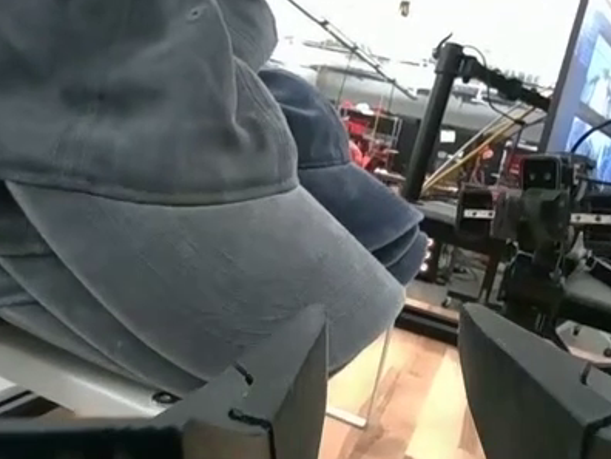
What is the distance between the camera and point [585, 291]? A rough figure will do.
About 0.80 m.
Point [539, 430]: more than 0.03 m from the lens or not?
Yes.
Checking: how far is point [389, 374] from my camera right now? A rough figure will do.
About 0.53 m.
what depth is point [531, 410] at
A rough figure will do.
About 0.07 m.
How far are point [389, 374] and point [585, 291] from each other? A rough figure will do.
About 0.47 m.
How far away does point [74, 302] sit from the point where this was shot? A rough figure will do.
About 0.19 m.
